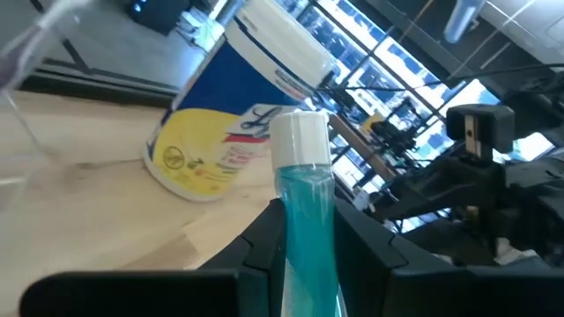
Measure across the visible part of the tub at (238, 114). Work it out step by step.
True span ≈ 20.8 cm
Edge pixels: (166, 186), (297, 24)
Apparent span = √((297 − 166)² + (186 − 24)²) = 208 px
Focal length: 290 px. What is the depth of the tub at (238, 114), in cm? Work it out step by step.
Depth = focal length × true span / apparent span = 290 × 20.8 / 208 = 29.0 cm
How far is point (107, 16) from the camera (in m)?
2.801
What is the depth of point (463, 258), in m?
0.242
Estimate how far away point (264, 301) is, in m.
0.058
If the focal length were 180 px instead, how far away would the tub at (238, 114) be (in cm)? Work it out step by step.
Depth = focal length × true span / apparent span = 180 × 20.8 / 208 = 18.0 cm
